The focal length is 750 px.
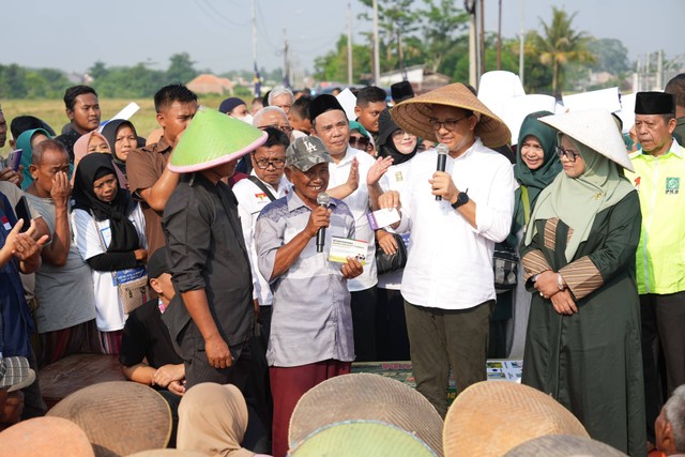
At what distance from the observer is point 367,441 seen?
2.40 metres

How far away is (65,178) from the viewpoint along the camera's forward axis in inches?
180

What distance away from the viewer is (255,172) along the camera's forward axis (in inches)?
197

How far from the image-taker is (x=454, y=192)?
12.1 feet

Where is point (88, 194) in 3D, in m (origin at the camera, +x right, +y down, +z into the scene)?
(-1.64, -0.22, 4.80)

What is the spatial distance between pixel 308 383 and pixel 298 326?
296 mm

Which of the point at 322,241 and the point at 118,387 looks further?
the point at 322,241

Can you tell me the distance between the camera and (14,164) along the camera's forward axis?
17.8ft

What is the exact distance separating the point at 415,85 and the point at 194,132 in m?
48.1

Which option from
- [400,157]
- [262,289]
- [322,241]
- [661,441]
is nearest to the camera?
[661,441]

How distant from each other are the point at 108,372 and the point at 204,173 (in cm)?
155

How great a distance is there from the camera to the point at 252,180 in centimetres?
488

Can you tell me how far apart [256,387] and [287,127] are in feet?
9.33

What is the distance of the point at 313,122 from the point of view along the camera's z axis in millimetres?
5398

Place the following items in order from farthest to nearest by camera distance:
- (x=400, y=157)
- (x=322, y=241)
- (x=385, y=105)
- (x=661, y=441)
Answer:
(x=385, y=105), (x=400, y=157), (x=322, y=241), (x=661, y=441)

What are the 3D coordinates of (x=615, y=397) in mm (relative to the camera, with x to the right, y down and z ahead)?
(1346, 832, 3672)

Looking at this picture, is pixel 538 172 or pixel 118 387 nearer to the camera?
pixel 118 387

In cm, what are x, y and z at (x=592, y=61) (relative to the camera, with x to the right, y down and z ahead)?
(2191, -1464, 6544)

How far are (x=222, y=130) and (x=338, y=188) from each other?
1325 millimetres

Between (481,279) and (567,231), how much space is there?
0.50 meters

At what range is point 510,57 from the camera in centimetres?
6475

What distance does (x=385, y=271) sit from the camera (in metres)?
5.22
